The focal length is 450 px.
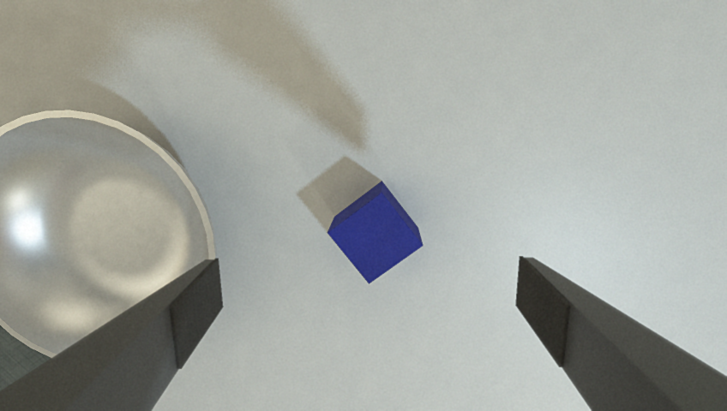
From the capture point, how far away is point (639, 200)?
225 mm

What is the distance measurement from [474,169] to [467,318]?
3.22 inches

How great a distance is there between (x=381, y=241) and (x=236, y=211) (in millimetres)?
83

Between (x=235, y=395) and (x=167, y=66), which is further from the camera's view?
(x=235, y=395)

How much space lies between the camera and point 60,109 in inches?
8.98

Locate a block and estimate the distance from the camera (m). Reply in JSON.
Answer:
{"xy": [375, 233], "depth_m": 0.202}

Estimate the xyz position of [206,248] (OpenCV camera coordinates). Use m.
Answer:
(-0.078, 0.021, 0.221)

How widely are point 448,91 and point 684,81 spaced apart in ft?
0.363

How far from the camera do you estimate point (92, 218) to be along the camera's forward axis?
23.6 centimetres

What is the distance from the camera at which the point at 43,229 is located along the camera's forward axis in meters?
0.235

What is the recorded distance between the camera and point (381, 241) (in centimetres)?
20.3

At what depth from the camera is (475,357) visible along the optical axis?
0.814 ft

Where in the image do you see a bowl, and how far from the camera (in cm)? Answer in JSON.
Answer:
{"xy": [89, 224], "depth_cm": 23.7}

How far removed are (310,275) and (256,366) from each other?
6.5 cm

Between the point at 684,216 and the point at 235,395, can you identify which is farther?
the point at 235,395

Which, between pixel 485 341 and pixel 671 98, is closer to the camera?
pixel 671 98

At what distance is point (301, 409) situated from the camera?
26.1 cm

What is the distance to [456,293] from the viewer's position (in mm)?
240

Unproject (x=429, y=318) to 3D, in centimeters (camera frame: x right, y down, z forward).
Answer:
(3.6, 6.2, 24.4)
